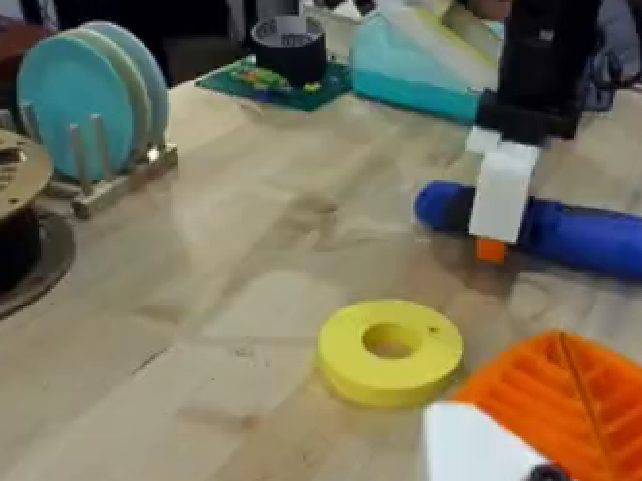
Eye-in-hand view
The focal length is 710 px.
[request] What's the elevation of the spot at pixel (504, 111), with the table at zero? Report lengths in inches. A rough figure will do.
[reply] around 5 inches
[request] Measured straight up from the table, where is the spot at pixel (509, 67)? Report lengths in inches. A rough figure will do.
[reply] around 6 inches
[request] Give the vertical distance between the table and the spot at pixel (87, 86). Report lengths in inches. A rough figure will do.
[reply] around 3 inches
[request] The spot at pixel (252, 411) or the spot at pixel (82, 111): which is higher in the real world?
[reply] the spot at pixel (82, 111)
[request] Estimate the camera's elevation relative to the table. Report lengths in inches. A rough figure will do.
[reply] around 11 inches
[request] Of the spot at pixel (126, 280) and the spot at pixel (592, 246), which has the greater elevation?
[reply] the spot at pixel (592, 246)
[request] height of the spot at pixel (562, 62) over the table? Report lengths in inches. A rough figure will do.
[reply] around 6 inches
